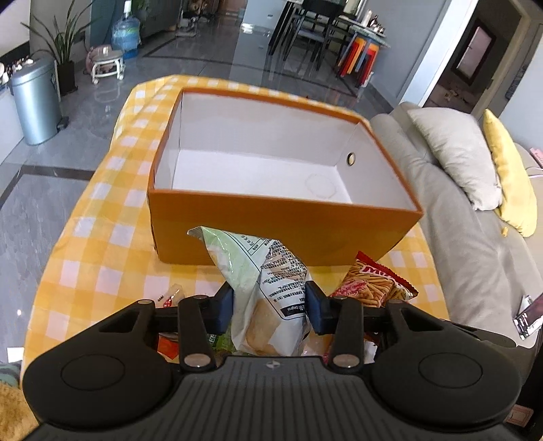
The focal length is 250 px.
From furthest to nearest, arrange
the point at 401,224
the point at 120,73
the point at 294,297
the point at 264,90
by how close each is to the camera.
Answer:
the point at 120,73, the point at 264,90, the point at 401,224, the point at 294,297

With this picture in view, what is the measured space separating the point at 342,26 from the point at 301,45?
83.3cm

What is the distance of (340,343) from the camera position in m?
0.07

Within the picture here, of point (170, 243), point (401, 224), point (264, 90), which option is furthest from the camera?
point (264, 90)

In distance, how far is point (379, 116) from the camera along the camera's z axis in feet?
2.91

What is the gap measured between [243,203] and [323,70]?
9.811 feet

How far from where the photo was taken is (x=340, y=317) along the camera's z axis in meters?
0.09

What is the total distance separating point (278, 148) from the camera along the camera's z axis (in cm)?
41.2

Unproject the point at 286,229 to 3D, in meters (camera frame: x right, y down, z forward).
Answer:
(0.012, 0.002, 0.241)

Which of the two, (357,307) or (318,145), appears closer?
(357,307)

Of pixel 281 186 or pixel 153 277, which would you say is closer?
pixel 153 277

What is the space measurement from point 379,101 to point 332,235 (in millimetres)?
2635

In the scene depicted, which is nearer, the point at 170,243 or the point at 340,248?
the point at 170,243

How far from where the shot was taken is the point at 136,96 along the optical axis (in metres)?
0.55

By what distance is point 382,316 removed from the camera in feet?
0.30

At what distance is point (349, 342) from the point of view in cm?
6.9

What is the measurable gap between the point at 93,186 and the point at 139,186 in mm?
73

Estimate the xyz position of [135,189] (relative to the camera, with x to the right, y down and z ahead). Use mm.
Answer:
(-191, -52, 312)

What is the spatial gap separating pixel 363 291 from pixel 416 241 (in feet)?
0.86

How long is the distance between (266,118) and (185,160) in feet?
0.47

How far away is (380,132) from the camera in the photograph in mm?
841

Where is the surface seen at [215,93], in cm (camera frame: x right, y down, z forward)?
(-8.1, -18.8, 31.5)

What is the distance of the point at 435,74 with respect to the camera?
1.65m
